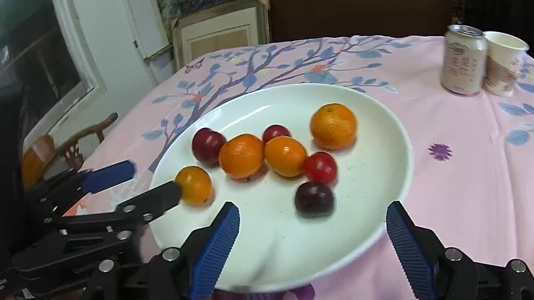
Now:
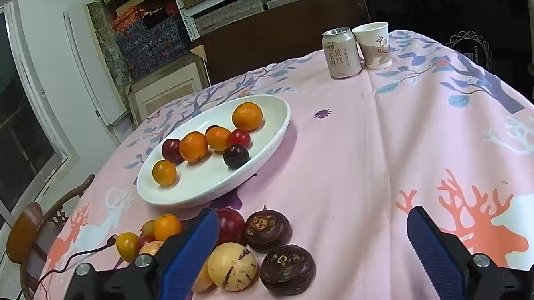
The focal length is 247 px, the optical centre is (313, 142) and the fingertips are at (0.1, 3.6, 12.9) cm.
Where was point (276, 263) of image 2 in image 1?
out of view
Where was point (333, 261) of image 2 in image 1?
out of view
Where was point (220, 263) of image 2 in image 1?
out of view
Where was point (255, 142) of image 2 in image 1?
[343, 176]
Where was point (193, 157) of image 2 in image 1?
[240, 175]
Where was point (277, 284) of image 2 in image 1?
out of view
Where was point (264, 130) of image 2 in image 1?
[358, 155]
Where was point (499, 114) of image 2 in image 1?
out of view
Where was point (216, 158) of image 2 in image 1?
[276, 185]
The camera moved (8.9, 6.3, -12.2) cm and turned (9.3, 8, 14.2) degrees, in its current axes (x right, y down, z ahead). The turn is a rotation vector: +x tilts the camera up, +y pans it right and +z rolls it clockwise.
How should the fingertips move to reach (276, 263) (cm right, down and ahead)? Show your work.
Match in image 1: out of view, so can't triangulate
Depth ≈ 16.5 cm
Right of the camera ≈ -2.7 cm
Down from the camera ≈ 9.0 cm
From the fingertips = (right, down, depth) - fingertips = (-2.7, 9.0, 16.5) - (0.1, 3.6, 12.9) = (-2.8, 5.4, 3.6) cm
Would the fingertips close on that exact spot? no
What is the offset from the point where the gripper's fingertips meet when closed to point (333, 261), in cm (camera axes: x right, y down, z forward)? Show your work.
Match in image 1: out of view, so can't triangulate
Depth ≈ 17.5 cm
Right of the camera ≈ 1.5 cm
Down from the camera ≈ 9.3 cm
From the fingertips = (right, down, depth) - fingertips = (1.5, 9.3, 17.5) - (0.1, 3.6, 12.9) = (1.4, 5.7, 4.6) cm
Would the fingertips close on that exact spot? no
